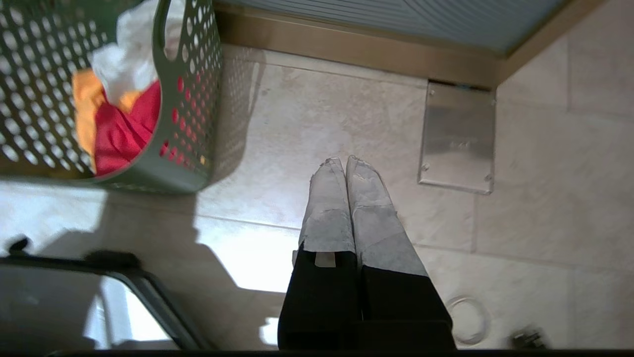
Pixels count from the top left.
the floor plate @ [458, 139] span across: 15.9 centimetres
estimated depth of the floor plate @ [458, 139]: 69.7 centimetres
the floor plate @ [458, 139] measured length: 23.1 centimetres
